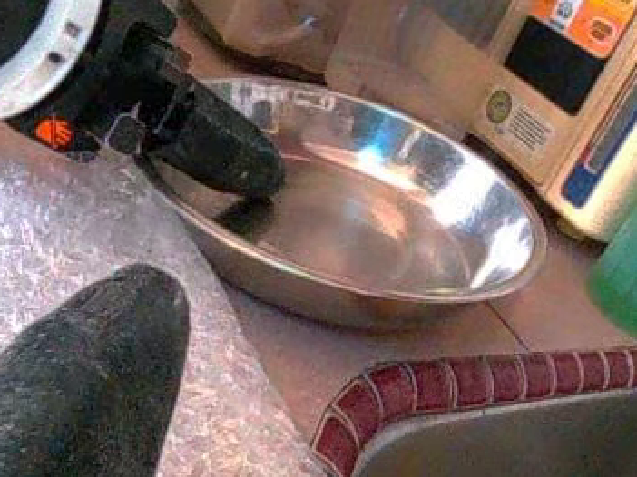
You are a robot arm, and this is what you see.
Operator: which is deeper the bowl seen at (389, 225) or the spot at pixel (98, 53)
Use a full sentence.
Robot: Between the bowl seen at (389, 225) and the spot at pixel (98, 53), the object deeper in the scene is the bowl seen at (389, 225).
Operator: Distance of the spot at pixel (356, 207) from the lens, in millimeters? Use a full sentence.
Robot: The z-distance from the camera to the spot at pixel (356, 207) is 313 millimeters.
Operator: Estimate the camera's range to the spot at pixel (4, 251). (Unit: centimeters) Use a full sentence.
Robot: The estimated depth of the spot at pixel (4, 251) from the camera is 19.9 centimeters.
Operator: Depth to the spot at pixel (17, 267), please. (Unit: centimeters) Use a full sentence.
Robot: Looking through the camera, the spot at pixel (17, 267) is about 19.4 centimeters away.
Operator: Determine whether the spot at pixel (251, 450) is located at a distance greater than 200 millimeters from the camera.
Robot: No.
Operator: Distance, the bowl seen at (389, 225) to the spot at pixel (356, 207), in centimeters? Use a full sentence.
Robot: In the real scene, the bowl seen at (389, 225) and the spot at pixel (356, 207) are separated by 1.6 centimeters, point to point.
